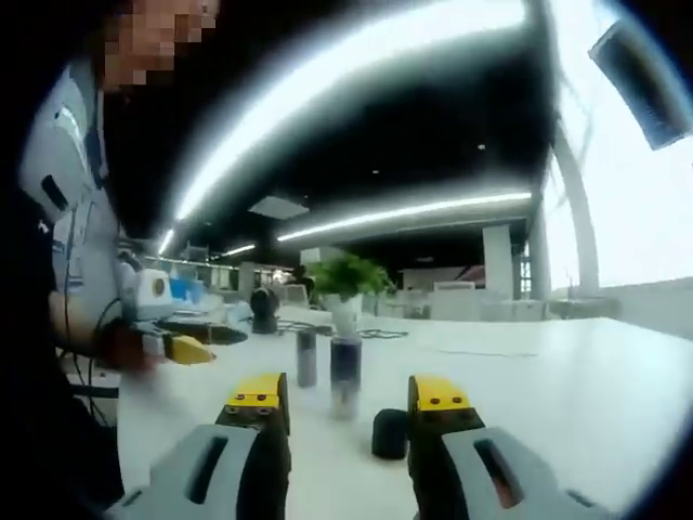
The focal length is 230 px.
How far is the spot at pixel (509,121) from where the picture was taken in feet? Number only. 5.9
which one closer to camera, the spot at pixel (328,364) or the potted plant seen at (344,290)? spot at pixel (328,364)
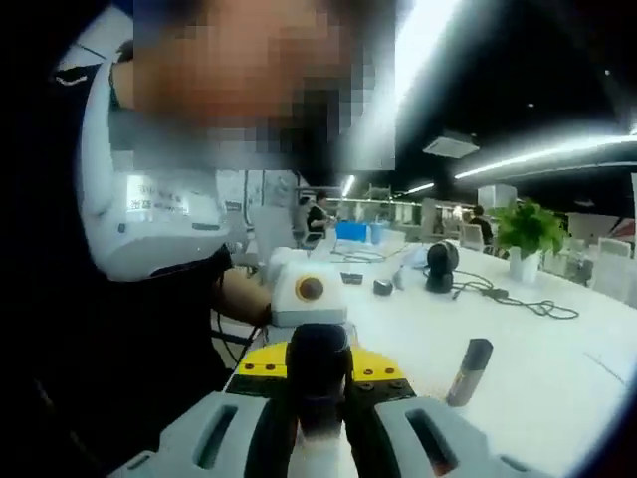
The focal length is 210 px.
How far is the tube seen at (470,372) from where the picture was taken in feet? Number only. 0.5
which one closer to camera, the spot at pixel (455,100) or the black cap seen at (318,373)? black cap seen at (318,373)
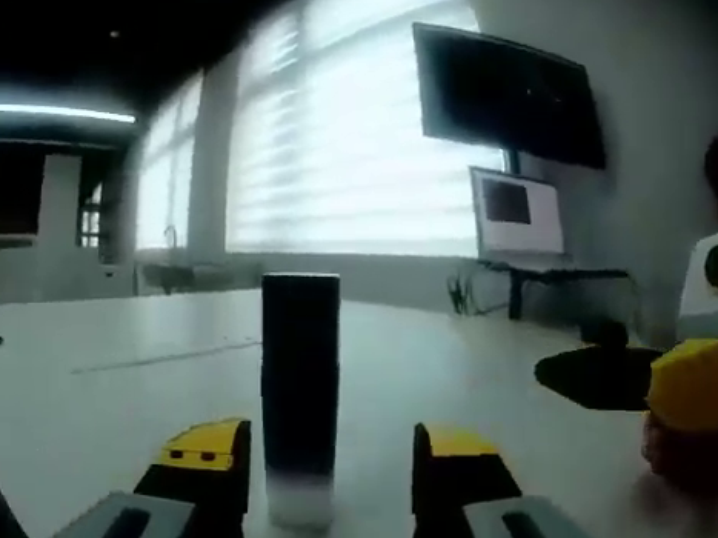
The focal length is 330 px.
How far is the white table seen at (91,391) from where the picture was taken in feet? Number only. 0.7
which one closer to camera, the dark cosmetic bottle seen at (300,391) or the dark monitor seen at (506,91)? dark cosmetic bottle
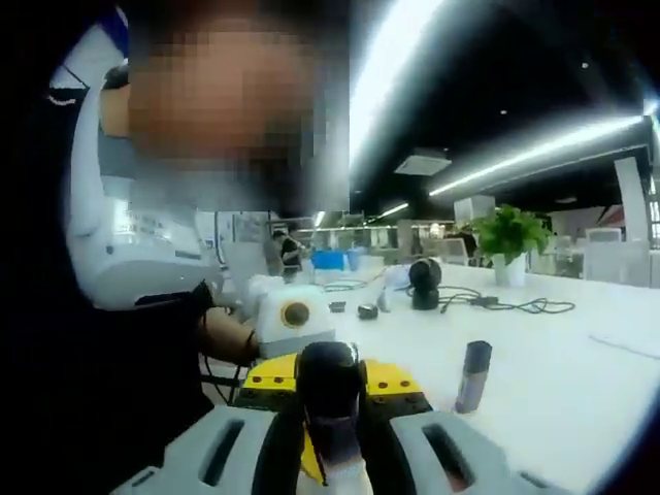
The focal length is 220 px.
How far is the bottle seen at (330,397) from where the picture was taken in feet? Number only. 0.3
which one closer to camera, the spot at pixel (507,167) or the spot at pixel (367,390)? spot at pixel (367,390)
